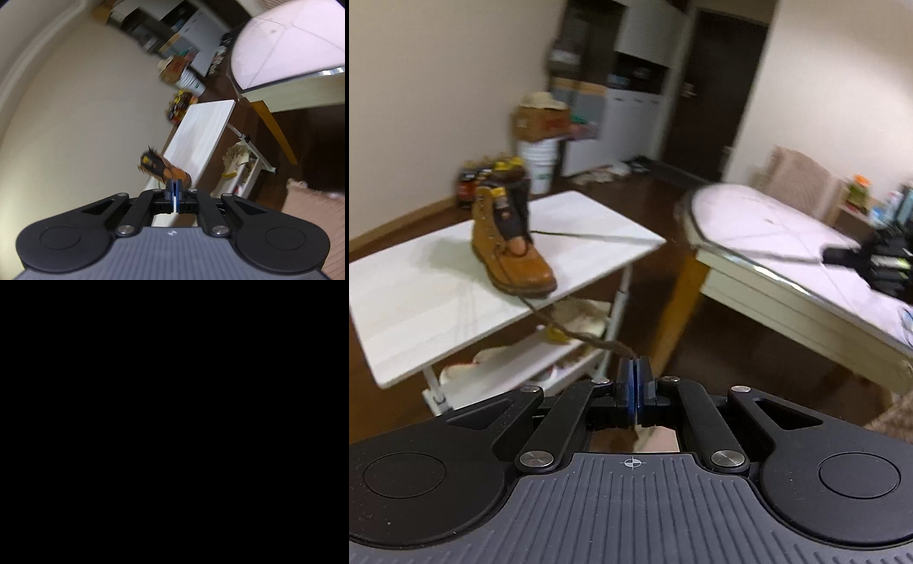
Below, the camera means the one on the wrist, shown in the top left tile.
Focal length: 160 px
Going by depth from the camera, is the point at (x=132, y=190) the nearer one relative to the blurred boot at pixel (x=164, y=170)?
No.
Going by depth from the camera, is the point at (x=211, y=76) the nearer one relative to the point at (x=79, y=195)?
No.
Going by depth from the camera, is the point at (x=217, y=113) the nearer one relative to the point at (x=131, y=159)?
Yes.
Going by depth from the camera, is the point at (x=117, y=78) the nearer one relative to the point at (x=56, y=167)?
No.
How much distance lies between the point at (x=217, y=113) and the blurred boot at pixel (x=164, y=170), point to point (metres)? Round it.
Best guess: 0.4m.
Judging from the image, how far is the point at (x=132, y=190) from the point at (x=117, y=78) (metres)? Round it.
My estimate is 1.6m.
